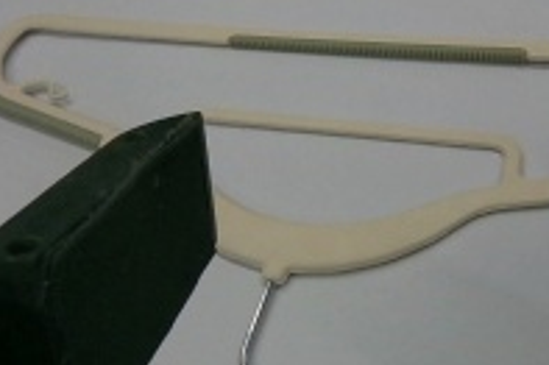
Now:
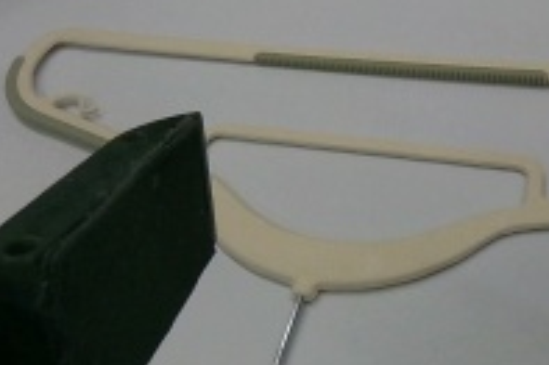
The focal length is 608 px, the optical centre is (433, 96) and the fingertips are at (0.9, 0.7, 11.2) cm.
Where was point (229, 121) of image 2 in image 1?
[202, 105]
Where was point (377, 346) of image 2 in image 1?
[348, 330]
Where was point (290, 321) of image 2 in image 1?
[259, 306]
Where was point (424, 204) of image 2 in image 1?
[399, 185]
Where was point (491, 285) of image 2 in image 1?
[467, 266]
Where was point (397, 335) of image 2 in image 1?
[369, 318]
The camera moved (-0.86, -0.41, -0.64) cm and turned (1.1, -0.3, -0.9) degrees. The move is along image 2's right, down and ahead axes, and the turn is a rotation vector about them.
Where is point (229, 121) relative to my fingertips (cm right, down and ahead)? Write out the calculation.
Same point in image 1: (202, 105)
Lens distortion: small
Corrected for the turn = (202, 105) rotated by (-1.1, 0.3, 0.9) degrees = (205, 113)
Disparity in x = 205 − 229 = -24 px
Pixels from centre = 205 − 433 = -228 px
Depth = (focal length × move right − pixels from centre × move ahead) / disparity = (608 × (-0.86) − (-228) × (-0.64)) / (-24) = (-522.88 − 145.92) / (-24) = -668.8 / (-24) = 27.9 cm
Right of the camera = (x − centre x) × depth / focal length = (229 − 433) × 27.9 / 608 = -9.4 cm
Down from the camera = (y − centre y) × depth / focal length = (121 − 96) × 27.9 / 608 = 1.1 cm
From the fingertips = (right, down, depth) − fingertips = (-9.4, 1.1, 27.9) − (0.9, 0.7, 11.2) = (-10.3, 0.4, 16.7) cm
Would closing now pinch that exact spot? no
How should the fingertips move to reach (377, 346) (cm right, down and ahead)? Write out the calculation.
Same point in image 1: (348, 330)
Lens distortion: small
Corrected for the turn = (348, 330) rotated by (-1.1, 0.3, 0.9) degrees = (347, 342)
Disparity in x = 347 − 377 = -30 px
Pixels from centre = 347 − 433 = -86 px
Depth = (focal length × move right − pixels from centre × move ahead) / disparity = (608 × (-0.86) − (-86) × (-0.64)) / (-30) = (-522.88 − 55.04) / (-30) = -577.92 / (-30) = 19.3 cm
Right of the camera = (x − centre x) × depth / focal length = (377 − 433) × 19.3 / 608 = -1.8 cm
Down from the camera = (y − centre y) × depth / focal length = (346 − 96) × 19.3 / 608 = 7.9 cm
From the fingertips = (right, down, depth) − fingertips = (-1.8, 7.9, 19.3) − (0.9, 0.7, 11.2) = (-2.7, 7.2, 8.1) cm
Would closing now pinch that exact spot? no
